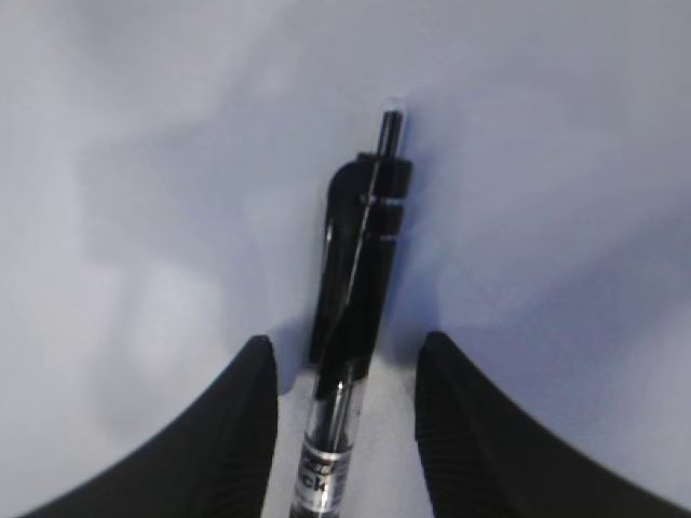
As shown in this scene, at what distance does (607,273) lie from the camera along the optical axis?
11.3cm

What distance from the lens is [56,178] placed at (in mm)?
123

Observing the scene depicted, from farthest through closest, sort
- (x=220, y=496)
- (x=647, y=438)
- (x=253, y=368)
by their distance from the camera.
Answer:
(x=647, y=438) → (x=253, y=368) → (x=220, y=496)

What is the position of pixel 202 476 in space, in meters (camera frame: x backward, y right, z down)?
(-0.068, -0.018, 0.030)

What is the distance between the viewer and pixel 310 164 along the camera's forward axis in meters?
0.115

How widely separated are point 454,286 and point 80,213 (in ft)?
0.287

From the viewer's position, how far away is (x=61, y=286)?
129mm

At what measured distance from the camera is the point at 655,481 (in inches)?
4.82

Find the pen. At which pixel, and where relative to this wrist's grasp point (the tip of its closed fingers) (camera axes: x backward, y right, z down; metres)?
[356, 281], offset (0.011, 0.003, -0.017)

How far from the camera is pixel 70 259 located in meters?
0.127

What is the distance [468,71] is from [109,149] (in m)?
0.080

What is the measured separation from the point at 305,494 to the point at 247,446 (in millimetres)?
39

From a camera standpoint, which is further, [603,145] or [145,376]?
[145,376]

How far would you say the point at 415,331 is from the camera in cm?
12.1

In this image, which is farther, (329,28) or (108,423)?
(108,423)

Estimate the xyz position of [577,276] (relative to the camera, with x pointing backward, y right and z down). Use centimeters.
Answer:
(-11.4, 4.9, 0.8)

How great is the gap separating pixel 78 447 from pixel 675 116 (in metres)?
0.159

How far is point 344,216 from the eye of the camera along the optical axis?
0.353 feet
